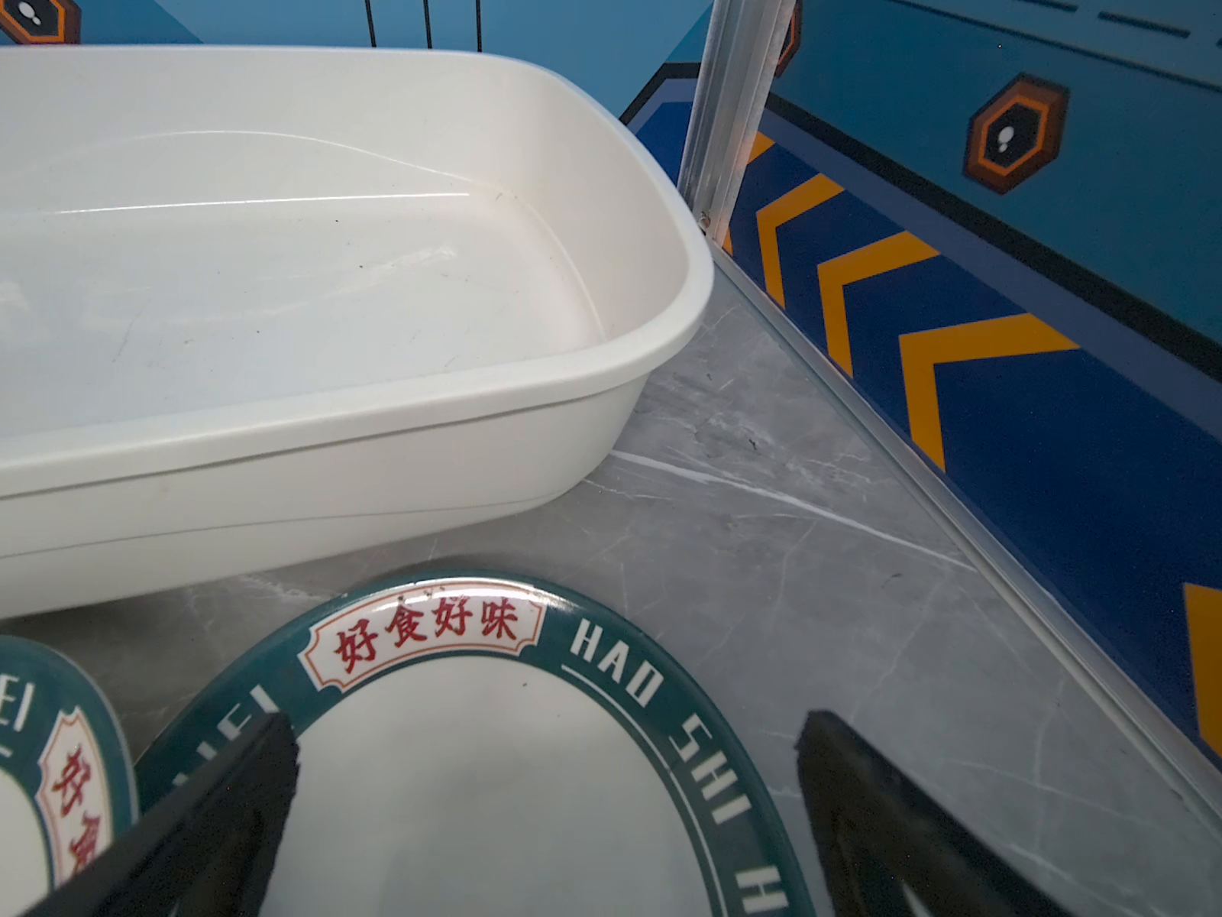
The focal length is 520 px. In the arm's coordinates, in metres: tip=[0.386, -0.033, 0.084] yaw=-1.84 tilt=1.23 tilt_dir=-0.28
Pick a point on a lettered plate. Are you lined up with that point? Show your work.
Lettered plate: pixel (503, 801)
Going straight down, the gripper lands at: (529, 822)
Error right in the picture ~ -0.008 m
Error up in the picture ~ 0.005 m
Picture right, in the arm's axes = (cos(yaw), sin(yaw)) = (cos(-1.84), sin(-1.84)) = (-0.266, -0.964)
Picture up, in the arm's axes = (-sin(yaw), cos(yaw)) = (0.964, -0.266)
Move = error right * picture right + error up * picture up = -0.008 * (-0.266, -0.964) + 0.005 * (0.964, -0.266) = (0.007, 0.006) m
Target = tip + move = (0.386, -0.033) + (0.007, 0.006) = (0.393, -0.027) m
Length of the move = sqrt(0.007**2 + 0.006**2) = 0.009 m
Lined up (within 0.02 m)? 0.009 < 0.02, so yes
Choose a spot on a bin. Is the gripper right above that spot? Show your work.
Bin: pixel (274, 429)
Going straight down, the gripper lands at: (529, 822)
Error right in the picture ~ -0.061 m
Error up in the picture ~ 0.055 m
Picture right, in the arm's axes = (cos(yaw), sin(yaw)) = (cos(-1.84), sin(-1.84)) = (-0.266, -0.964)
Picture up, in the arm's axes = (-sin(yaw), cos(yaw)) = (0.964, -0.266)
Move = error right * picture right + error up * picture up = -0.061 * (-0.266, -0.964) + 0.055 * (0.964, -0.266) = (0.069, 0.044) m
Target = tip + move = (0.386, -0.033) + (0.069, 0.044) = (0.455, 0.011) m
Length of the move = sqrt(0.069**2 + 0.044**2) = 0.082 m
Lined up (within 0.02 m)? 0.082 >= 0.02, so no
